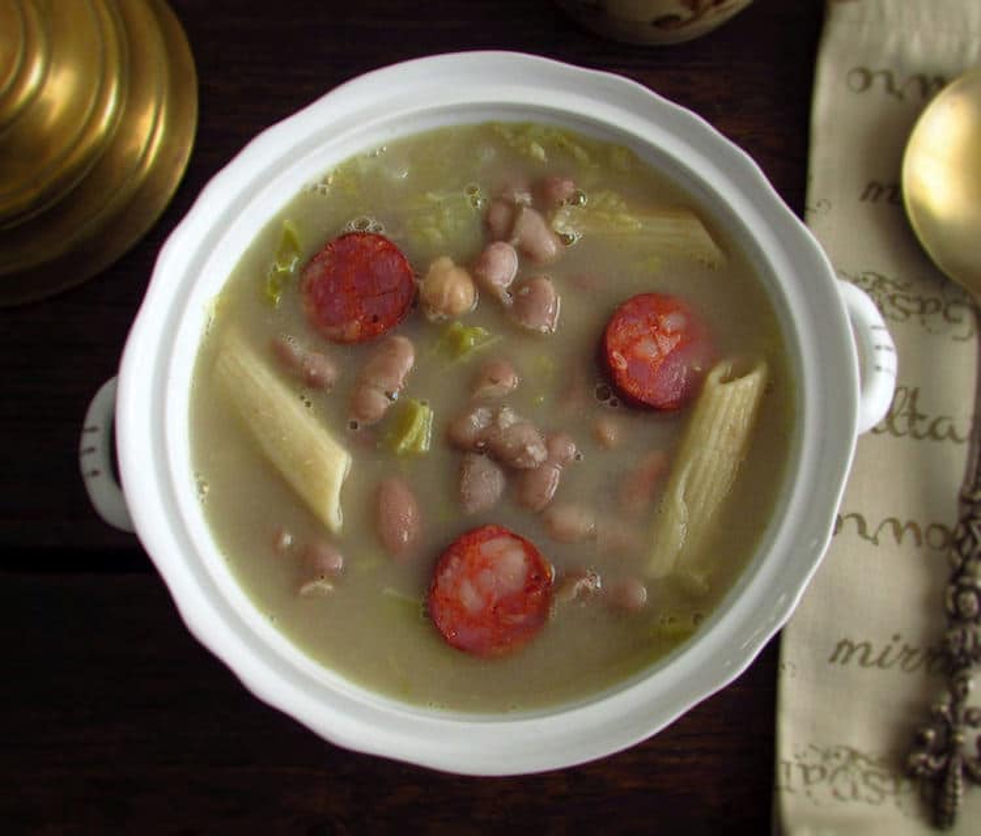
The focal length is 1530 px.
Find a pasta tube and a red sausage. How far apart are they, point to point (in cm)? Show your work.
Pasta tube: pixel (705, 463), depth ~ 37.2 cm
Red sausage: pixel (491, 592), depth ~ 36.6 cm
Difference in the image plane ~ 6.0 cm
Depth difference = 37.2 - 36.6 = 0.6 cm
Distance = sqrt(difference in the image plane**2 + depth difference**2) = sqrt(6.0**2 + 0.6**2) = 6.0 cm
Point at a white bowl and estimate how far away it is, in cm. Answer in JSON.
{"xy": [381, 124], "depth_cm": 38.2}
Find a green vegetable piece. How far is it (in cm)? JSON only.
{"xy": [283, 263], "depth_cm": 38.1}
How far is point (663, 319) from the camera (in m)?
0.376
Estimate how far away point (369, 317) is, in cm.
37.6
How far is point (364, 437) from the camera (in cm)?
37.5
